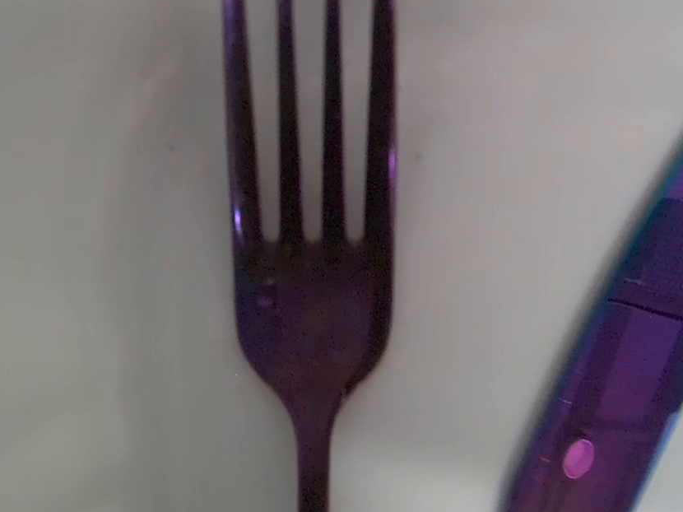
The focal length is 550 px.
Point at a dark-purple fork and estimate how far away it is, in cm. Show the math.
Location: (309, 288)
Edges: (234, 264), (391, 260)
Apparent span = √((391 - 234)² + (264 - 260)²) = 157 px
Real span ≈ 2.3 cm
Depth = focal length × real span / apparent span = 550 × 2.3 / 157 = 8.1 cm
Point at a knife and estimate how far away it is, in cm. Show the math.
Location: (606, 429)
Edges: (556, 387), (668, 438)
Apparent span = √((668 - 556)² + (438 - 387)²) = 123 px
Real span ≈ 2.0 cm
Depth = focal length × real span / apparent span = 550 × 2.0 / 123 = 8.9 cm
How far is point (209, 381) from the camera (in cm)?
8.7
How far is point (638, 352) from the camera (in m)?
0.085
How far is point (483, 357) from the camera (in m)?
0.086
